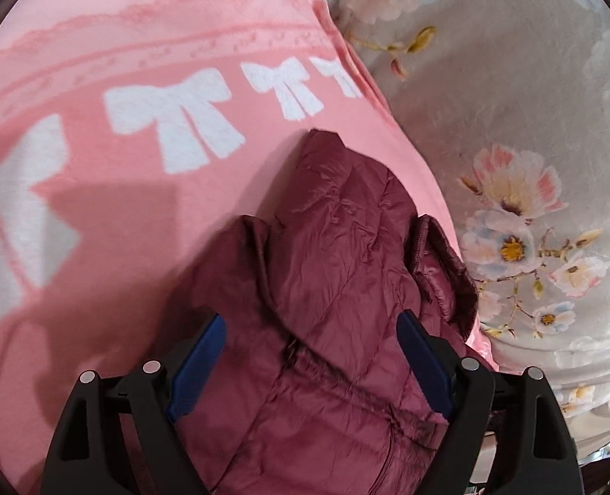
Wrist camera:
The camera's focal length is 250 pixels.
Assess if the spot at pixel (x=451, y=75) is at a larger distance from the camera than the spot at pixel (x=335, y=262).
Yes
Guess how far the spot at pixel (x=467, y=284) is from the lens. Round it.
35cm
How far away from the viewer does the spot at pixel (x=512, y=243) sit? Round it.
43cm
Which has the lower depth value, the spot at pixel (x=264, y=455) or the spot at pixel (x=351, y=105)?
The spot at pixel (x=264, y=455)
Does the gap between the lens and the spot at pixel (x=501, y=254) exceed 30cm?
Yes
